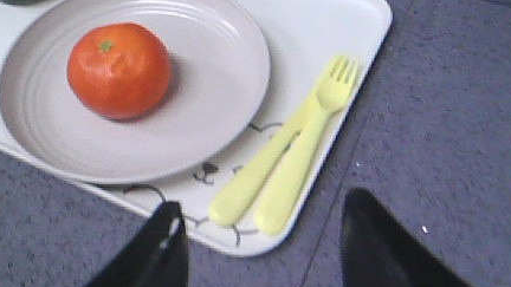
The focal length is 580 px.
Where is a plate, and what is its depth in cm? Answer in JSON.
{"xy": [217, 45], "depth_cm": 49.1}
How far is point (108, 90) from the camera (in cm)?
39.9
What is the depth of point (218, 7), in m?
0.51
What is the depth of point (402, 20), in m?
0.51
